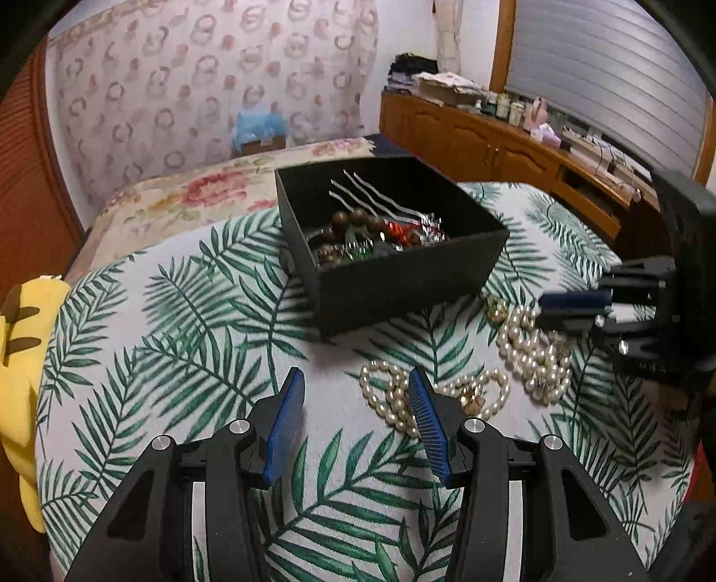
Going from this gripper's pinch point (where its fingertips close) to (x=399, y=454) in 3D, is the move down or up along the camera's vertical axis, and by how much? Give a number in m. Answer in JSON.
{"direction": "down", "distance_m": 0.039}

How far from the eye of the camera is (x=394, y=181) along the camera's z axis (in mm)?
231

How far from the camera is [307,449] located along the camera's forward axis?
120 millimetres

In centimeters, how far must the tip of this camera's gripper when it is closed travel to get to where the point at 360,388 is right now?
1.6

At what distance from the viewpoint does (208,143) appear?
144.7 centimetres

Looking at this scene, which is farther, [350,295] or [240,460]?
[350,295]

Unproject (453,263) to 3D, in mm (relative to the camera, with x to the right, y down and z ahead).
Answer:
(56, -24, 153)

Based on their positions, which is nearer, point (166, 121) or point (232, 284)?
point (232, 284)

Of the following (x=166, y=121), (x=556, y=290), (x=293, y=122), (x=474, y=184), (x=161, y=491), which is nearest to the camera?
(x=161, y=491)

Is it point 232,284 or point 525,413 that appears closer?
point 525,413

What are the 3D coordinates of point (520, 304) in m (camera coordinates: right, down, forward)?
(0.128, 0.000, 0.189)

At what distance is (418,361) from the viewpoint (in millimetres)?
155

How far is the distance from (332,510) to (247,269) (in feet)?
0.559

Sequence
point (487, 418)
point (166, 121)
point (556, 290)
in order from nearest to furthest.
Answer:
point (487, 418) → point (556, 290) → point (166, 121)

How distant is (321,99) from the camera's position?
157.1cm

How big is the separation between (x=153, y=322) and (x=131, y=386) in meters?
0.051

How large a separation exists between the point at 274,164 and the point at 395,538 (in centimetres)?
121.2

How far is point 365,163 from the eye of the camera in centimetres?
21.3

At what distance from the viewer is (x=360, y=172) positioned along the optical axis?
216mm

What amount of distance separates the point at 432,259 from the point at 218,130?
1.994m

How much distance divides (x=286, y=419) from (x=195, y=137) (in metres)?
2.035

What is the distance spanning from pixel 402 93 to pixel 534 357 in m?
2.178

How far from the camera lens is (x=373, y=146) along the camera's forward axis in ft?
3.973

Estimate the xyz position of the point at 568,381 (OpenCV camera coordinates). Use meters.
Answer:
(0.141, 0.051, 0.139)

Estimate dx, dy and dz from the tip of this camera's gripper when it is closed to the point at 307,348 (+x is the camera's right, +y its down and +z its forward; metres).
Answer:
(-0.029, -0.009, 0.026)

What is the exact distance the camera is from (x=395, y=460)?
118mm

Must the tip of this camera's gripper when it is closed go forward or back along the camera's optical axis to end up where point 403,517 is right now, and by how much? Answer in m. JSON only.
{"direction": "back", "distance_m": 0.031}
